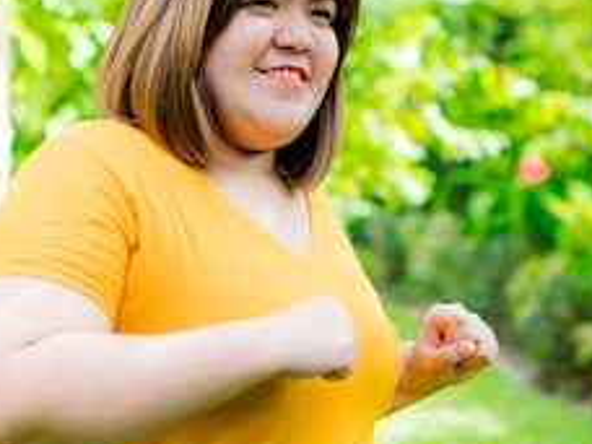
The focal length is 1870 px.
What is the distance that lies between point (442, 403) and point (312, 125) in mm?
7869

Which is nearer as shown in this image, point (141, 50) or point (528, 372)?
point (141, 50)

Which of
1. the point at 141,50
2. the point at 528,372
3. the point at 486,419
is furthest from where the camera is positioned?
the point at 528,372

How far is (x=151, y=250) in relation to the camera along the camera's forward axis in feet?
6.21

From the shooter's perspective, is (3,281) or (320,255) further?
(320,255)

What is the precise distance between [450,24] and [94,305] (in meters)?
12.3

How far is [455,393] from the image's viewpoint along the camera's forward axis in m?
10.4

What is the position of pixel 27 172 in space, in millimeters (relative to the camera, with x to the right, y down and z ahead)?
(-270, -49, 1895)

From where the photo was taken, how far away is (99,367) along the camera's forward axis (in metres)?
1.65

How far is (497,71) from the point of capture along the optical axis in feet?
35.3

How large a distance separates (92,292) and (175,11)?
1.19ft

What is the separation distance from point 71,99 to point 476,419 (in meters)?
3.48

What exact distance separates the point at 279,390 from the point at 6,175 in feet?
10.6

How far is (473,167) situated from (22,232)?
433 inches

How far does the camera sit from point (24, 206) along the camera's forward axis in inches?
72.4

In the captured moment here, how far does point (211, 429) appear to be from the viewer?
1.90 meters

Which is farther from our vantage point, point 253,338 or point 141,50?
point 141,50

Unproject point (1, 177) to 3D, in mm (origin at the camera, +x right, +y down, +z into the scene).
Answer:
(-776, -116, 4970)

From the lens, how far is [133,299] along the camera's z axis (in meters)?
1.88

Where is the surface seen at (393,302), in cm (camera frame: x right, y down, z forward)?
(78, 64, 1495)

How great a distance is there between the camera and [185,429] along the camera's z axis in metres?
1.90

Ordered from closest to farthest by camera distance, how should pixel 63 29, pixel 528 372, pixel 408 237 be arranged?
pixel 63 29, pixel 528 372, pixel 408 237

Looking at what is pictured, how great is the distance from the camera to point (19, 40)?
20.4ft
